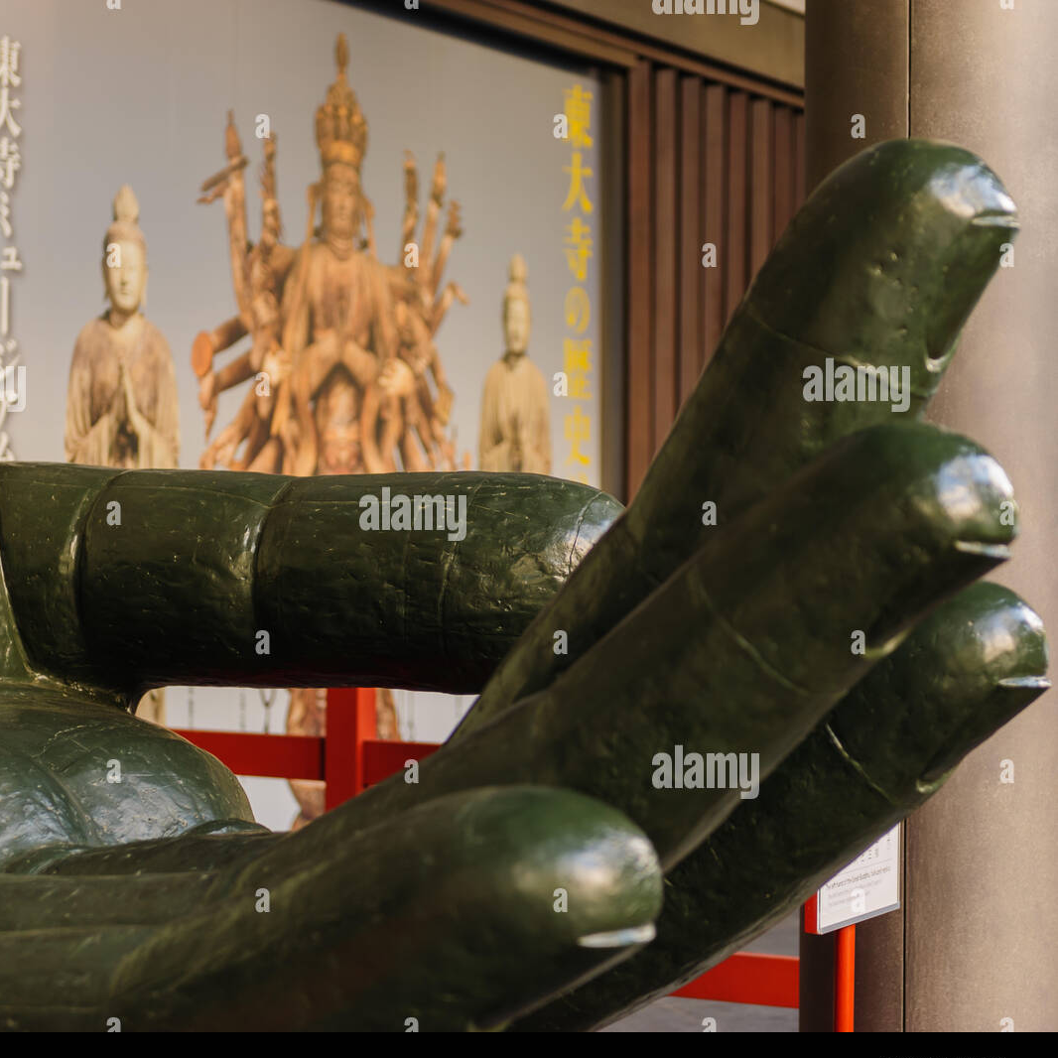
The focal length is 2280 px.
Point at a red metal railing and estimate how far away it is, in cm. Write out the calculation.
Pixel: (391, 756)
Opposite edges: (180, 730), (846, 1030)
Size in pixels = √((846 - 180)² + (1030 - 730)²) = 730 px
Actual size ≈ 139.7 cm
Depth = focal length · actual size / size in pixels = 2280 · 139.7 / 730 = 436.3 cm
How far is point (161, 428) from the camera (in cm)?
624.4
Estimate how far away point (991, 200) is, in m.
2.389
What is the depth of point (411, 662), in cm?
283.4
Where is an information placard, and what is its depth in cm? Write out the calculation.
Pixel: (859, 888)
Opposite edges: (809, 933), (899, 851)
Size in pixels = √((899 - 809)² + (933 - 851)²) = 122 px
Actual size ≈ 19.5 cm
Depth = focal length · actual size / size in pixels = 2280 · 19.5 / 122 = 364.4 cm
